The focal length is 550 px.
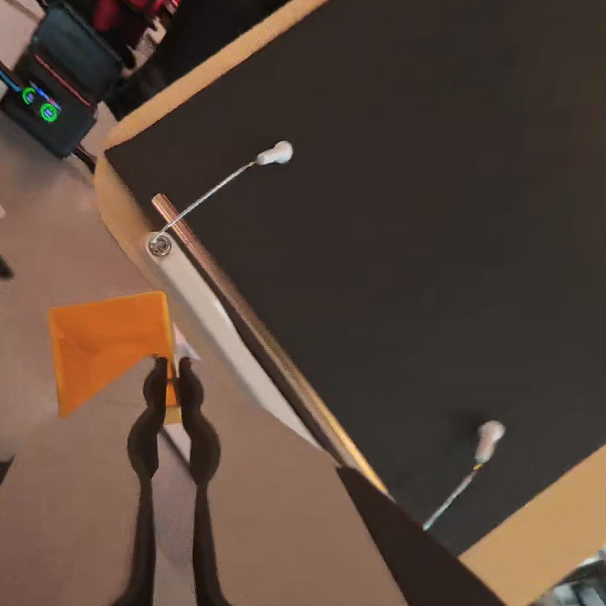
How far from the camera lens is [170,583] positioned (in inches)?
10.03

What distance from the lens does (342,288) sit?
1.041ft

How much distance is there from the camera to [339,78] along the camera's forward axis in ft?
1.14

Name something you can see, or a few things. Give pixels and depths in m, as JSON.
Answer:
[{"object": "black-faced book stand", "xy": [514, 112], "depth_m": 0.373}]

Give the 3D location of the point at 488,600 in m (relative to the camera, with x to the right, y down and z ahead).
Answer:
(0.024, 0.040, 0.074)

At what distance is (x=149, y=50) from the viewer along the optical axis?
287.5 centimetres

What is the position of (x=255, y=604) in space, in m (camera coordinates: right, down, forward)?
(-0.006, 0.039, 0.066)

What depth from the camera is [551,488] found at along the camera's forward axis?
320 mm

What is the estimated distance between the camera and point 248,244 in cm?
31.0

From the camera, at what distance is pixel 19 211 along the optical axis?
37.6 centimetres

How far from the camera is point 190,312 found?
10.96 inches
